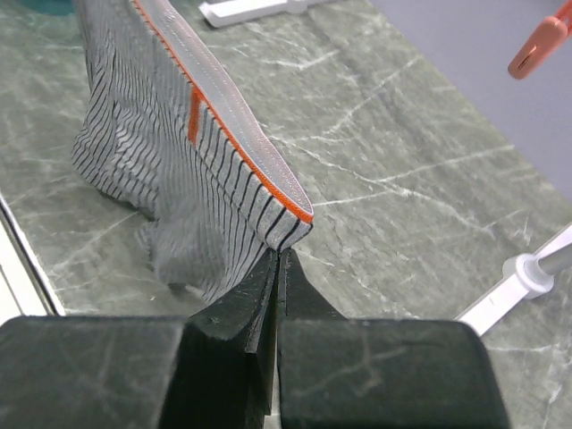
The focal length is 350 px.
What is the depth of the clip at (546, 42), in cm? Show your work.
Real size ~ 1.7 cm
Opposite edges: (534, 30), (554, 50)
Size in pixels = sqrt((554 - 534)**2 + (50 - 30)**2) = 28 px
Distance from the camera = focal length * real size / size in pixels = 350 * 1.7 / 28 = 21.2 cm
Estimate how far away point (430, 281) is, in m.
0.45
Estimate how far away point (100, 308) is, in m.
0.34
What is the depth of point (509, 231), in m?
0.53
